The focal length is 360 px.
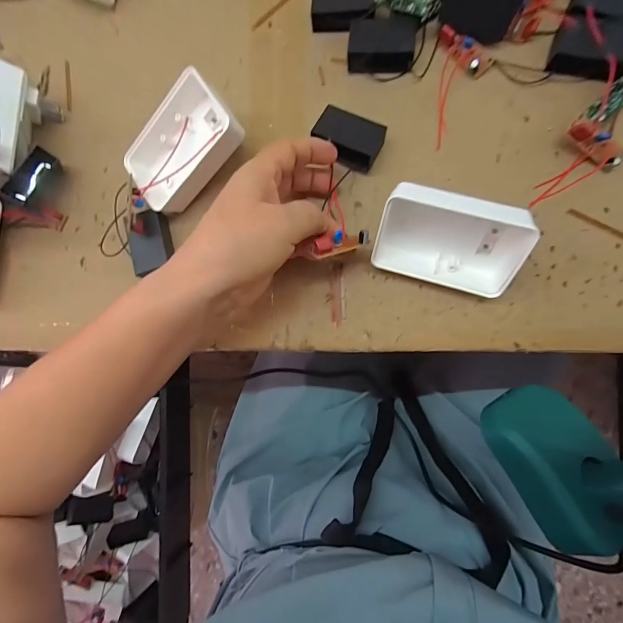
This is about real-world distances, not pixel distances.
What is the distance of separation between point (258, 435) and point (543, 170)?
0.379 meters

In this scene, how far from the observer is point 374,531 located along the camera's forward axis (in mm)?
313

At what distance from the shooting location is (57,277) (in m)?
0.306

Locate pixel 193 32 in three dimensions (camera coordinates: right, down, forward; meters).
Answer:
(-0.101, -0.238, 0.321)

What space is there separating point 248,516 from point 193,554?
1.018ft

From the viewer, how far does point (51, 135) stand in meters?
0.326

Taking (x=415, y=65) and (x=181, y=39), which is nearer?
(x=415, y=65)

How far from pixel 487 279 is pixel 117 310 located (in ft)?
0.771

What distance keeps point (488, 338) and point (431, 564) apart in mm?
149

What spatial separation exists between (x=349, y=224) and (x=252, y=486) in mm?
284

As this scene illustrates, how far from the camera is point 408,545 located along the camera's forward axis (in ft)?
0.996

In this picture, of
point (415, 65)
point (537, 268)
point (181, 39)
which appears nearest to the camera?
point (537, 268)

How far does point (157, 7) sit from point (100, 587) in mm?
634

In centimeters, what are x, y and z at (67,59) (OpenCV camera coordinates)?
(-22.0, -22.6, 33.4)

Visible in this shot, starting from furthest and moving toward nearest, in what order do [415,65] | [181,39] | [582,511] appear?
1. [181,39]
2. [415,65]
3. [582,511]

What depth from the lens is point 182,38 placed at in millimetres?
322

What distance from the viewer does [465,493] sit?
0.373 meters

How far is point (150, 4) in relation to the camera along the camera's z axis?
33.1cm

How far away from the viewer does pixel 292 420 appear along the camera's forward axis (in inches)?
16.87

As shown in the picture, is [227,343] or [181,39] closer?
[227,343]

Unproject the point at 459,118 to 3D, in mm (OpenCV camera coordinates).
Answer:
(110, -143, 281)

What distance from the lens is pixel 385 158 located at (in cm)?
28.6

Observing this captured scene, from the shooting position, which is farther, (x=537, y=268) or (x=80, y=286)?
(x=80, y=286)
